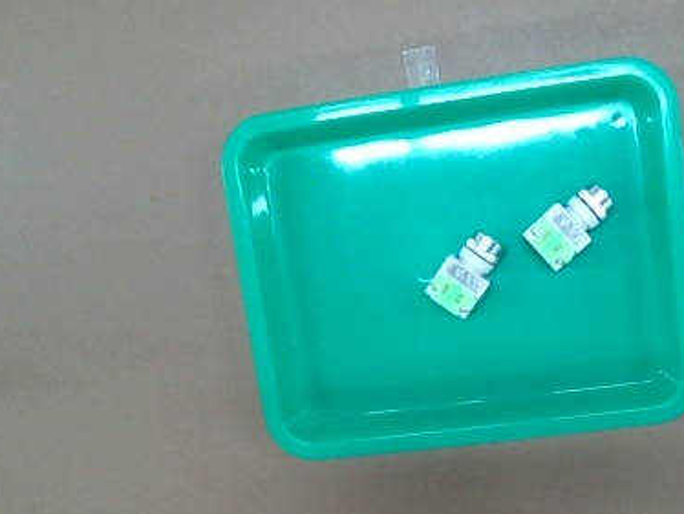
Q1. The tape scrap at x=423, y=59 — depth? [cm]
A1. approximately 53.3 cm

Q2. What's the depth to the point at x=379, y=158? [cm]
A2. approximately 54.5 cm

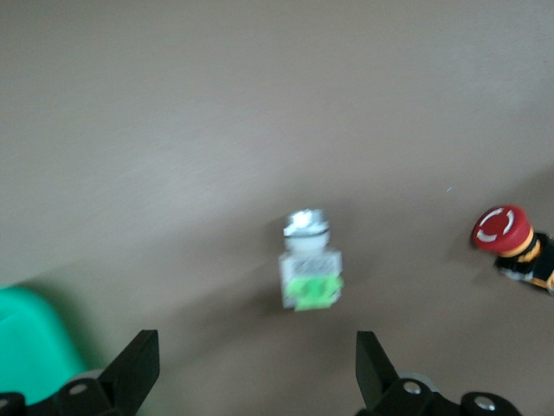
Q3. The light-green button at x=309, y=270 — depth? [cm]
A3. approximately 21.5 cm

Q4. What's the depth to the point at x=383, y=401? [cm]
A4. approximately 9.6 cm

